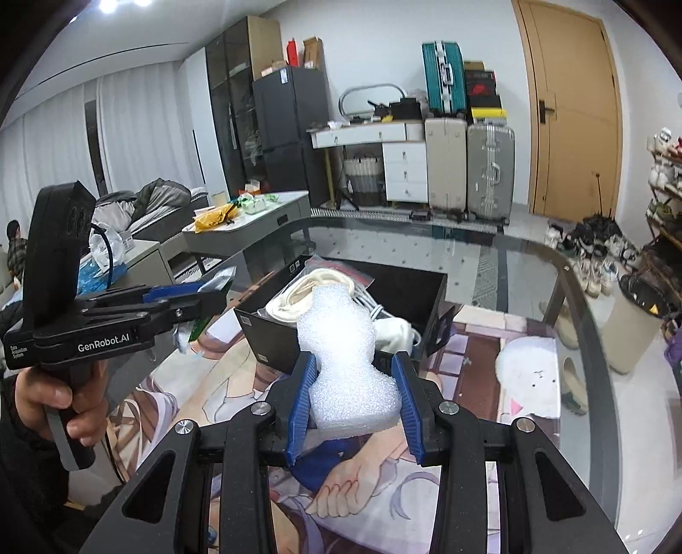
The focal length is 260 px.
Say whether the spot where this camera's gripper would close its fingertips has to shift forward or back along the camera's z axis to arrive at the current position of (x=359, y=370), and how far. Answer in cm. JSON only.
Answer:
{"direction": "back", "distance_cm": 2.0}

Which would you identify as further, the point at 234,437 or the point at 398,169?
the point at 398,169

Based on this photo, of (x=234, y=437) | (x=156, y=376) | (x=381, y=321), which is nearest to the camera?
(x=234, y=437)

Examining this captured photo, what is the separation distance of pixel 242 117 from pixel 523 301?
302.6 cm

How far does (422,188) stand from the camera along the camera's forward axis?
185.0 cm

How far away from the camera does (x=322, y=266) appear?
27.5cm

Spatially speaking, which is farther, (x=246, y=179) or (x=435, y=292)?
(x=246, y=179)

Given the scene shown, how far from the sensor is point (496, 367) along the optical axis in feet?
0.76

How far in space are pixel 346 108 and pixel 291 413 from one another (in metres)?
2.64

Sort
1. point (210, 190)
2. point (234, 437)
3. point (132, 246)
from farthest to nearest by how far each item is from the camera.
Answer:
1. point (210, 190)
2. point (132, 246)
3. point (234, 437)

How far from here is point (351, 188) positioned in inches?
87.48

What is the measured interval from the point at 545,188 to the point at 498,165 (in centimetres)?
72.8

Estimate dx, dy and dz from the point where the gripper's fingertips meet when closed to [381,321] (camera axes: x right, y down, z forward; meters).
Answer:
(0.022, -0.015, 0.087)

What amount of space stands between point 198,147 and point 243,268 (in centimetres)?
326.6

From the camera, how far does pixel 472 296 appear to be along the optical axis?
0.36 meters

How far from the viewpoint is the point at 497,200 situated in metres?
1.57

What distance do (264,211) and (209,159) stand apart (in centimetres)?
237.0

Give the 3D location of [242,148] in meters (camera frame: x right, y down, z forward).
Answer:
(-1.234, -1.627, 2.388)

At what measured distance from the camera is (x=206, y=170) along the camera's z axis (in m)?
2.72

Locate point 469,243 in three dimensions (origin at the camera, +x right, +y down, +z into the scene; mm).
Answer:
(250, -111, 521)

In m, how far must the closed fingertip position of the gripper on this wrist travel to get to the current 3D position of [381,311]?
0.14

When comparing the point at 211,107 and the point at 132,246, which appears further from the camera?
the point at 211,107

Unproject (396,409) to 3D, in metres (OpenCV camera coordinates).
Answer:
(0.017, 0.045, 0.096)

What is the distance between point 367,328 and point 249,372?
0.19 meters

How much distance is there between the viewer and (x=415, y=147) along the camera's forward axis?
66.14 inches

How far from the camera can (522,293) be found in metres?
0.34

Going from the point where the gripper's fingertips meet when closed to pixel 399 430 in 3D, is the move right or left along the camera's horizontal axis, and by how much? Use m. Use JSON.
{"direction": "right", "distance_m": 0.036}
